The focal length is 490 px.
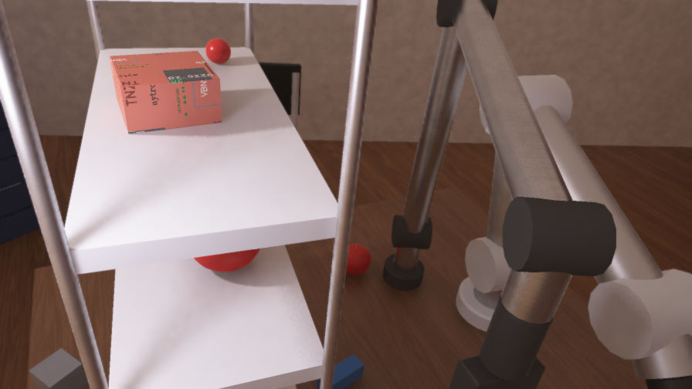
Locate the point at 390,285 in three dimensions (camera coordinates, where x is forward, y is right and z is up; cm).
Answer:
(91.3, 8.3, -16.9)

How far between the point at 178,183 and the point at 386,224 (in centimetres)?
78.4

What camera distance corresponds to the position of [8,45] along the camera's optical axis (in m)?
0.20

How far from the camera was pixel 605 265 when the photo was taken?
36.1 centimetres

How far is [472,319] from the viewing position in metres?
0.85

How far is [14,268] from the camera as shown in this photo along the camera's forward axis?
2.03m

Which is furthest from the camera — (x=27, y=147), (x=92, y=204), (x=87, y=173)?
(x=87, y=173)

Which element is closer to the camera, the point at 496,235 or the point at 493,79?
the point at 493,79

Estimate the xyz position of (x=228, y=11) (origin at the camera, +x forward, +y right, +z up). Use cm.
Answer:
(273.2, -65.5, 101.6)

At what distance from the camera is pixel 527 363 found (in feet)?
1.37

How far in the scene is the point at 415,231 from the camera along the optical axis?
85.0 centimetres

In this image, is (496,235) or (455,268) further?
(455,268)

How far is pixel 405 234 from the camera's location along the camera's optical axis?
0.85 metres

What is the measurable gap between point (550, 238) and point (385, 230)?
28.25 inches

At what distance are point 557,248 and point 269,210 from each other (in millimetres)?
206

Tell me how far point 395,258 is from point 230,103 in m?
0.54

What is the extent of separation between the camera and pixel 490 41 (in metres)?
0.53

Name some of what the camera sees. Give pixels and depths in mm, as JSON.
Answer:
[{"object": "ball", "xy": [218, 51], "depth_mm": 510}, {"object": "box", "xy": [166, 90], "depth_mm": 374}, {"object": "block", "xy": [59, 373], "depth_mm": 656}]
